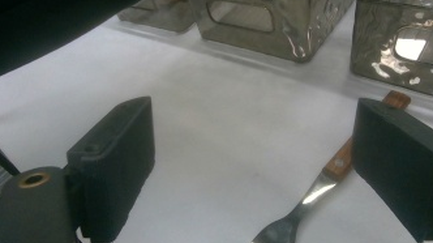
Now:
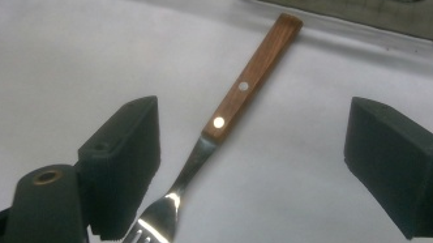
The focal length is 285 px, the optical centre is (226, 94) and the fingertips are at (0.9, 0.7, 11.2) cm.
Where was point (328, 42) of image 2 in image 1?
out of view
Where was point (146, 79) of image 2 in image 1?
[271, 126]
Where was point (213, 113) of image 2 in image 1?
[330, 158]
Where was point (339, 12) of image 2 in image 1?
out of view
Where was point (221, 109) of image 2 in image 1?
[340, 154]
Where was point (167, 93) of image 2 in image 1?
[288, 139]
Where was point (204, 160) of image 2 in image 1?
[322, 194]
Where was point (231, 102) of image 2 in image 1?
[349, 150]
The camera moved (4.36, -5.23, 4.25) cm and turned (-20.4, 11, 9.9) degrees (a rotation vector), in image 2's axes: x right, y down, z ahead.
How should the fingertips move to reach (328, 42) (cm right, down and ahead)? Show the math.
Same point in image 1: out of view, so can't triangulate
Depth by eye ≈ 18.7 cm
Right of the camera = (x - centre x) * depth / focal length = (328 - 226) * 18.7 / 285 = 6.7 cm
Down from the camera = (y - centre y) * depth / focal length = (42 - 94) * 18.7 / 285 = -3.4 cm
Offset = (right, down, depth) - fingertips = (6.7, -3.4, 18.7) - (0.9, 0.7, 11.2) = (5.8, -4.1, 7.5) cm
If I closed now, would that point be between the fingertips? no
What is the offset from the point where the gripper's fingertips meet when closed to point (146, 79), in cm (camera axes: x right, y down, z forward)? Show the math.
Same point in image 1: (271, 126)
Lens distortion: small
Without the rotation = (271, 126) rotated by (20.4, -11, -9.9) degrees = (212, 20)
Parallax in x = 212 - 146 = 66 px
Pixels from centre = 212 - 226 = -14 px
Depth = (focal length * move right - pixels from centre * move ahead) / parallax = (285 * 4.36 - (-14) * 4.25) / 66 = (1242.6 - (-59.5)) / 66 = 1302.1 / 66 = 19.7 cm
Right of the camera = (x - centre x) * depth / focal length = (146 - 226) * 19.7 / 285 = -5.5 cm
Down from the camera = (y - centre y) * depth / focal length = (79 - 94) * 19.7 / 285 = -1.0 cm
Offset = (right, down, depth) - fingertips = (-5.5, -1.0, 19.7) - (0.9, 0.7, 11.2) = (-6.4, -1.7, 8.5) cm
If I closed now, would that point be between the fingertips? no
